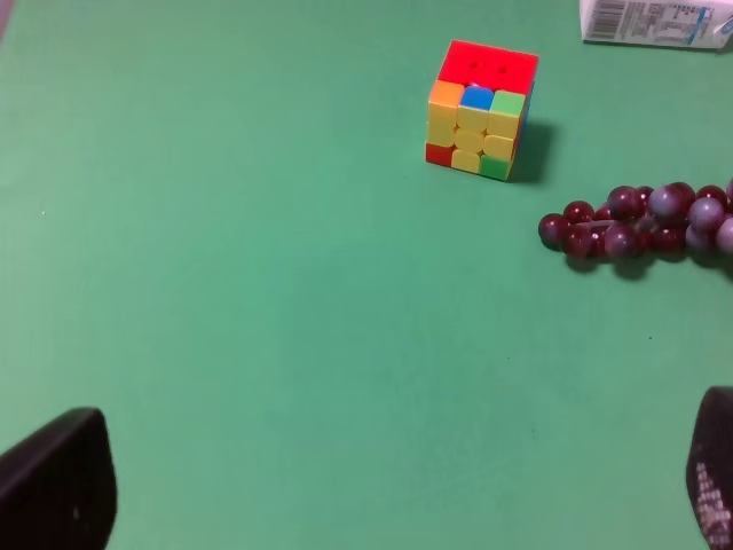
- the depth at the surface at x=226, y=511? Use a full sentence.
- The surface at x=226, y=511 is at a depth of 34.0 centimetres.
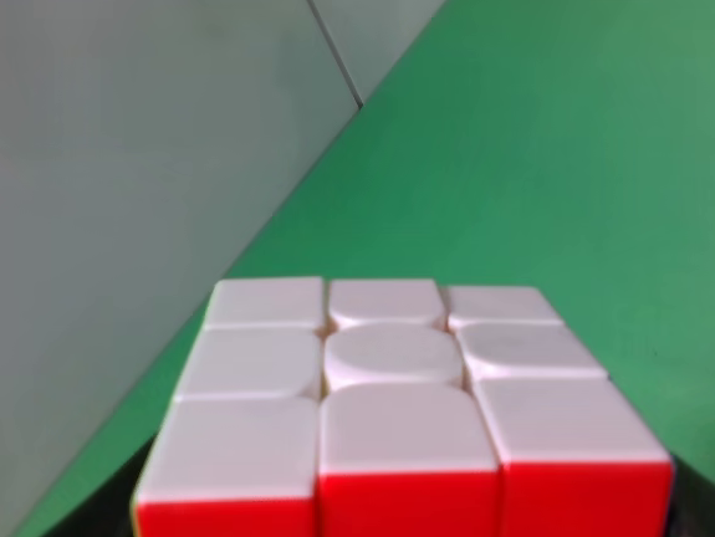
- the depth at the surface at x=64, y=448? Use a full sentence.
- The surface at x=64, y=448 is at a depth of 47.1 centimetres.
